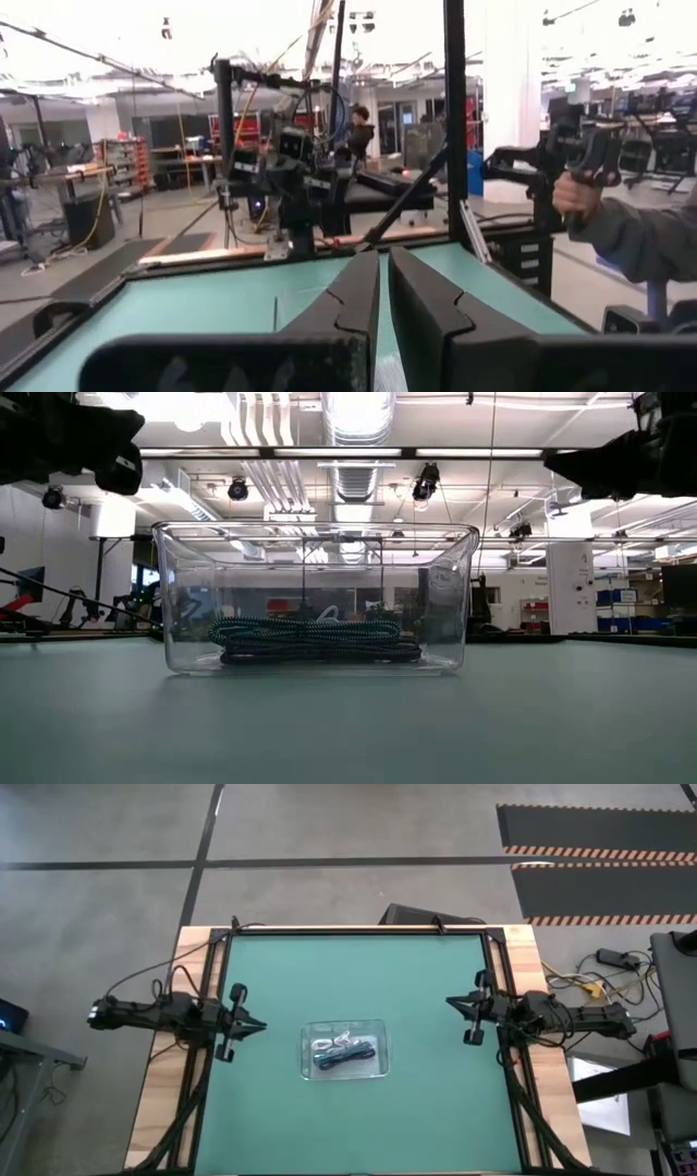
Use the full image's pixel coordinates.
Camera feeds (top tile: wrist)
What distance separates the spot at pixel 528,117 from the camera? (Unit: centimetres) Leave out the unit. 316.7
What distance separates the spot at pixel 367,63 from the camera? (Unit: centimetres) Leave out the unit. 370.4
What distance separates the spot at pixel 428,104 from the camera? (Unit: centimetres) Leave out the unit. 387.8
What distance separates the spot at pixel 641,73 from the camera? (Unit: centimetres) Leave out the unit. 363.8
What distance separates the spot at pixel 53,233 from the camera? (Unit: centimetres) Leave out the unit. 353.0
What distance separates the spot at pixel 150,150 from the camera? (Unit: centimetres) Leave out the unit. 417.4
